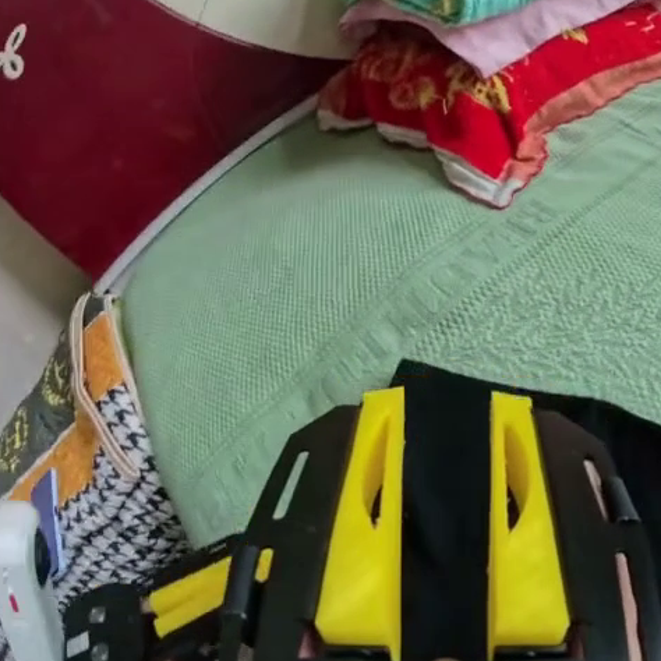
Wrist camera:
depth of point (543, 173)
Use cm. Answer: 47.1 cm
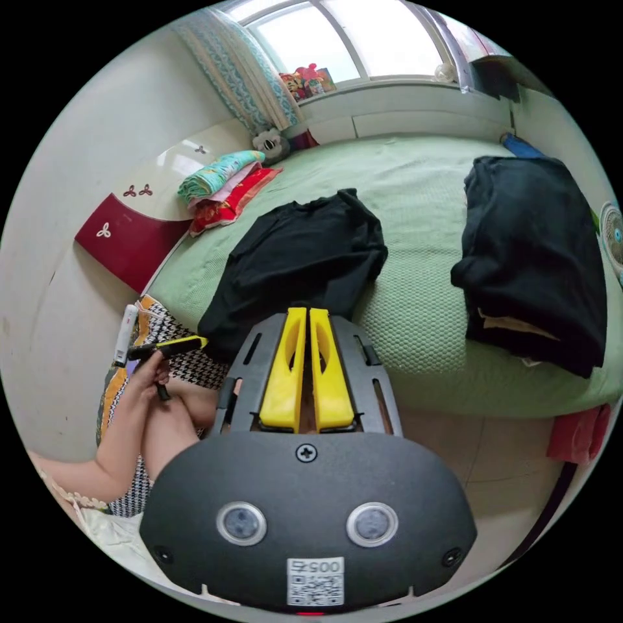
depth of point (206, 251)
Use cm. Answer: 82.0 cm
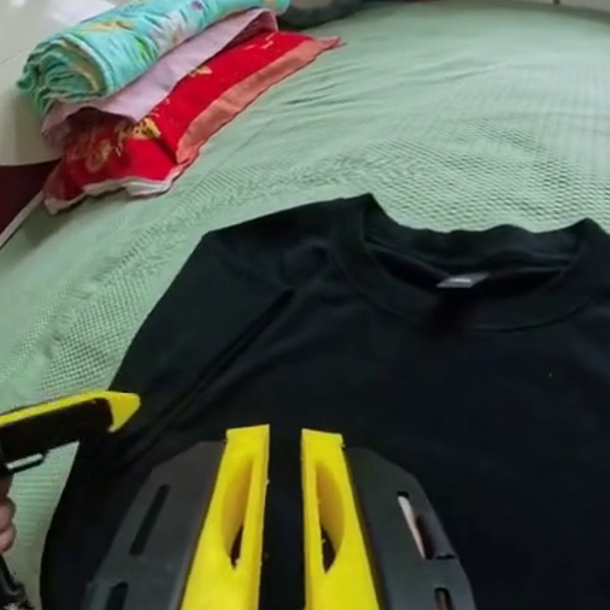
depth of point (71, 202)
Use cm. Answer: 89.8 cm
